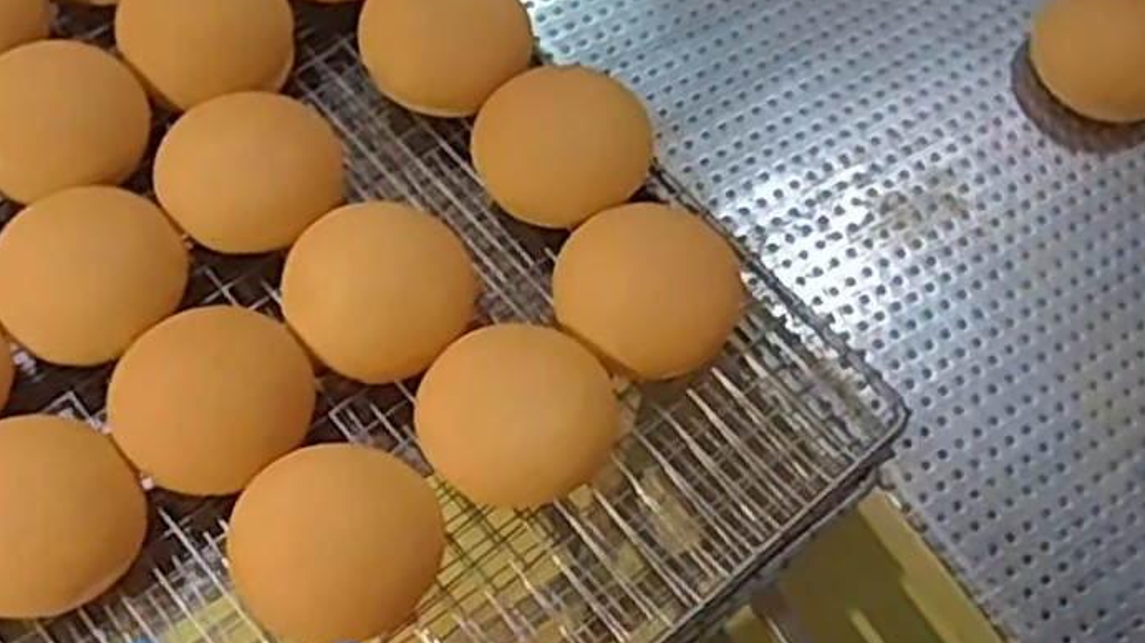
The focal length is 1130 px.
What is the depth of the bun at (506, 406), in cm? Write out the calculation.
Opposite edges: (414, 416), (623, 416)
Actual size ≈ 10.8 cm
Size in the image = 623 − 414 = 209 px
Distance = focal length × actual size / size in the image = 1130 × 10.8 / 209 = 58.4 cm
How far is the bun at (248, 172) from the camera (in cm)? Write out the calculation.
Opposite edges: (151, 172), (345, 172)
Actual size ≈ 10.8 cm
Size in the image = 345 − 151 = 194 px
Distance = focal length × actual size / size in the image = 1130 × 10.8 / 194 = 62.9 cm
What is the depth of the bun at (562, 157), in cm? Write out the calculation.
Opposite edges: (470, 148), (655, 148)
Actual size ≈ 10.6 cm
Size in the image = 655 − 470 = 185 px
Distance = focal length × actual size / size in the image = 1130 × 10.6 / 185 = 64.7 cm
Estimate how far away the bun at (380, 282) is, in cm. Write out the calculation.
Opposite edges: (279, 289), (481, 289)
Actual size ≈ 10.8 cm
Size in the image = 481 − 279 = 202 px
Distance = focal length × actual size / size in the image = 1130 × 10.8 / 202 = 60.4 cm
